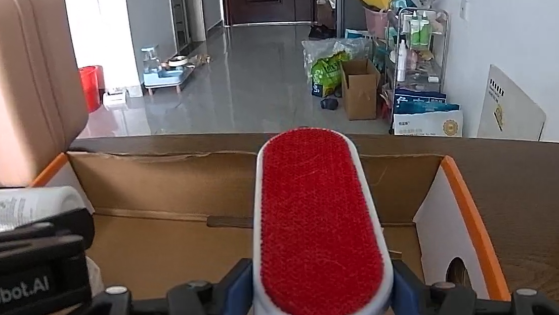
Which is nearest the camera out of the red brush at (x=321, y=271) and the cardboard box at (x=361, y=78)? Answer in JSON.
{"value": "red brush"}
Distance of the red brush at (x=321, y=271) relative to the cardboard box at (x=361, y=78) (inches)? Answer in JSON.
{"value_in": 78.8}
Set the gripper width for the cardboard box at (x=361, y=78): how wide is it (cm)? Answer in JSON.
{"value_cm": 19.6}
